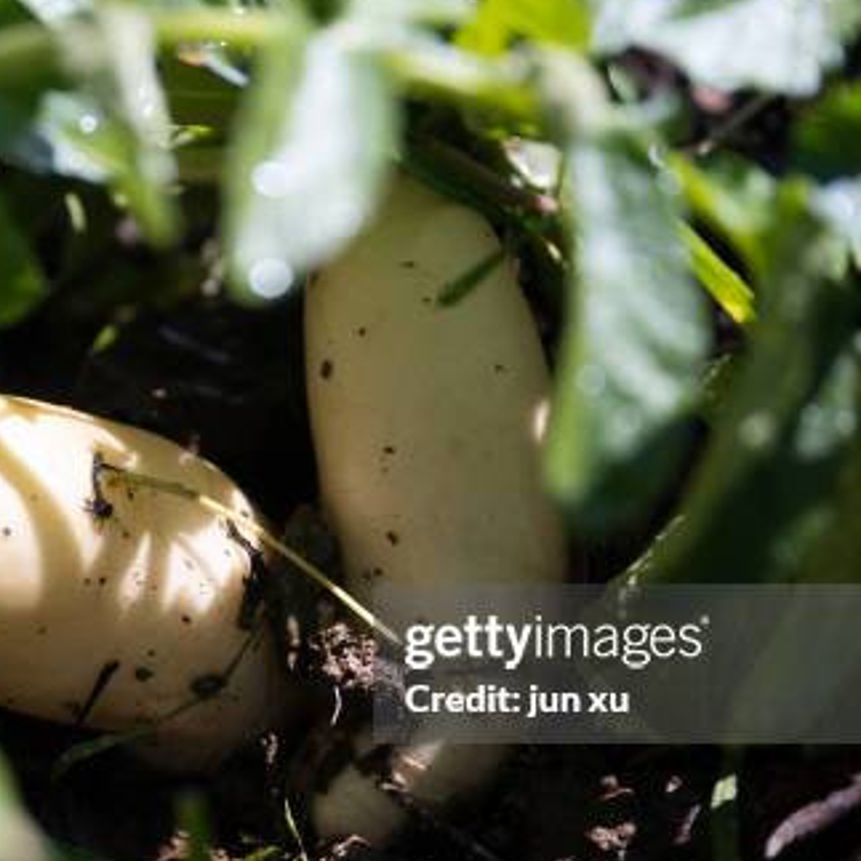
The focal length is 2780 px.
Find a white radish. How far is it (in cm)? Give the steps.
Pixel: (425, 451)
Endpoints: (387, 835), (430, 195)
Size in pixels = sqrt((430 - 387)**2 + (835 - 195)**2) = 641 px
True size ~ 17.8 cm
Distance = focal length * true size / size in pixels = 2780 * 17.8 / 641 = 77.2 cm
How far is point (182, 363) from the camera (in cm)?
87.1
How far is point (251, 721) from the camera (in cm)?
80.2
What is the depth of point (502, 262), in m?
0.784
